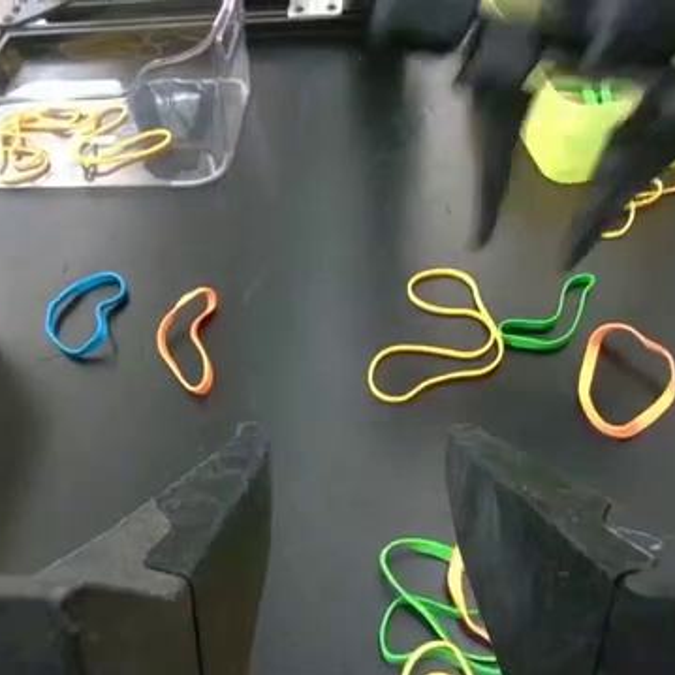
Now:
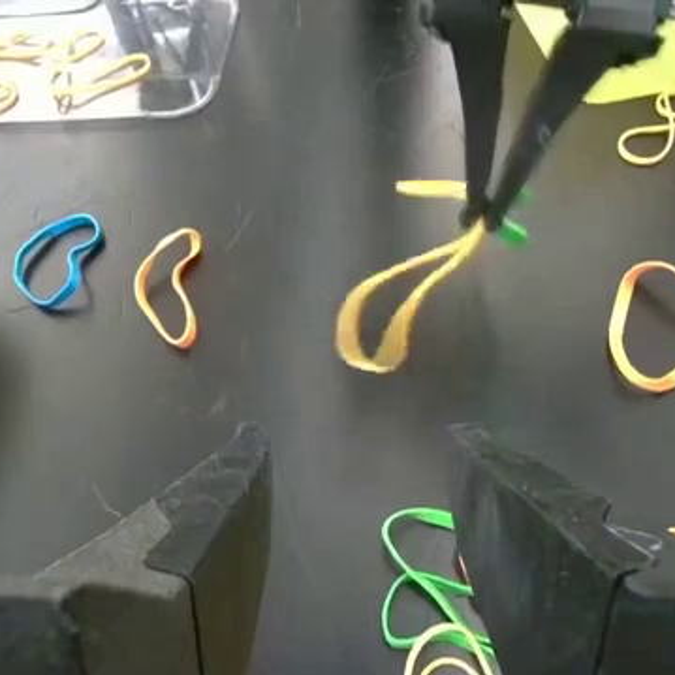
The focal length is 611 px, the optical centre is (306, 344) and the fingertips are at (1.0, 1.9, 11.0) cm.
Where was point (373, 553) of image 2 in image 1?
[371, 578]
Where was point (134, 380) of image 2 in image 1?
[154, 423]
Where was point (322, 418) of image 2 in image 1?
[326, 457]
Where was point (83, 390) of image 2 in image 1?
[109, 431]
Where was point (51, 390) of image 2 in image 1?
[79, 431]
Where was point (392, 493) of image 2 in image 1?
[388, 521]
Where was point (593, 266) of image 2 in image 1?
[566, 327]
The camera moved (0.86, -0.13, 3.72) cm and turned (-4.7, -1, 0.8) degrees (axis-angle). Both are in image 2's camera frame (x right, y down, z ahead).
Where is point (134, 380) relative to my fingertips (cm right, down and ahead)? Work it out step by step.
Same point in image 1: (154, 423)
Lens distortion: small
Corrected for the turn = (154, 423) rotated by (4.7, 1, -0.8) degrees = (167, 374)
Disparity in x = 167 - 134 = 33 px
Pixels from centre = 167 - 306 = -139 px
Depth = (focal length × move right - pixels from centre × move ahead) / disparity = (611 × 0.86 - (-139) × 3.72) / 33 = (525.46 - (-517.08)) / 33 = 1042.54 / 33 = 31.6 cm
Right of the camera = (x - centre x) × depth / focal length = (134 - 306) × 31.6 / 611 = -8.9 cm
Down from the camera = (y - centre y) × depth / focal length = (380 - 344) × 31.6 / 611 = 1.9 cm
Offset = (right, down, depth) - fingertips = (-8.9, 1.9, 31.6) - (1.0, 1.9, 11.0) = (-9.9, 0.0, 20.6) cm
Between the fingers? no
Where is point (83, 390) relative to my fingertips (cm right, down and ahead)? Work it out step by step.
Same point in image 1: (109, 431)
Lens distortion: small
Corrected for the turn = (109, 431) rotated by (4.7, 1, -0.8) degrees = (123, 383)
Disparity in x = 123 - 83 = 40 px
Pixels from centre = 123 - 306 = -183 px
Depth = (focal length × move right - pixels from centre × move ahead) / disparity = (611 × 0.86 - (-183) × 3.72) / 40 = (525.46 - (-680.76)) / 40 = 1206.22 / 40 = 30.2 cm
Right of the camera = (x - centre x) × depth / focal length = (83 - 306) × 30.2 / 611 = -11.0 cm
Down from the camera = (y - centre y) × depth / focal length = (390 - 344) × 30.2 / 611 = 2.3 cm
Offset = (right, down, depth) - fingertips = (-11.0, 2.3, 30.2) - (1.0, 1.9, 11.0) = (-12.0, 0.4, 19.2) cm
Between the fingers? no
